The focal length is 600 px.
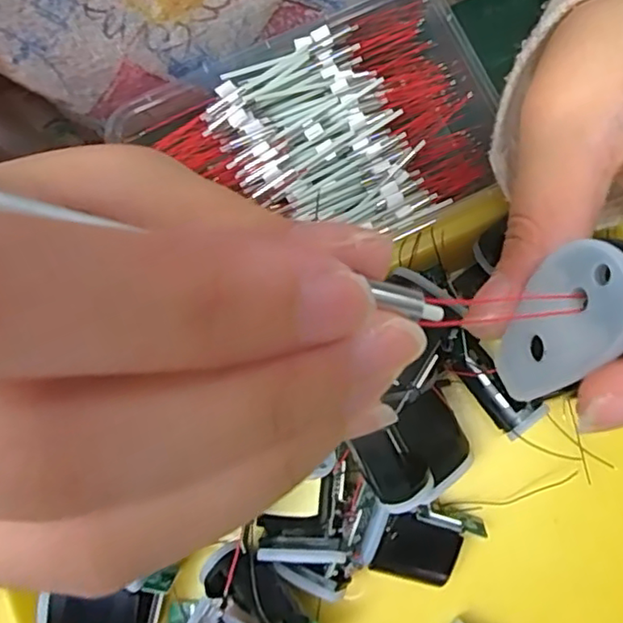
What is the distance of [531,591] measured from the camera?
27.5cm

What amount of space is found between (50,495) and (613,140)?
4.33 inches

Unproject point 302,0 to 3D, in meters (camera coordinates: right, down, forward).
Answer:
(-0.003, -0.143, 0.261)

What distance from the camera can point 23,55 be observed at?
23.2 centimetres

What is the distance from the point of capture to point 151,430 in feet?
0.247

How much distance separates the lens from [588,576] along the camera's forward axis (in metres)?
0.268

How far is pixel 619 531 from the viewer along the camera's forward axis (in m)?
0.265

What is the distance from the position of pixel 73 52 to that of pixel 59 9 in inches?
0.67

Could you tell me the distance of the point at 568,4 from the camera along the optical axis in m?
0.145

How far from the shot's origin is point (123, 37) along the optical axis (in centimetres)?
24.6

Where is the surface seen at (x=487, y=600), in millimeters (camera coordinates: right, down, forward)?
(83, 129, 279)

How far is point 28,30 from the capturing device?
0.226 m

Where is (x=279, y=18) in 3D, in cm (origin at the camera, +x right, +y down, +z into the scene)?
(-1.3, -13.7, 26.8)

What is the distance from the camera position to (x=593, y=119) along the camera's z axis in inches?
4.34

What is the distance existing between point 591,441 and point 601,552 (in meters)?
0.049
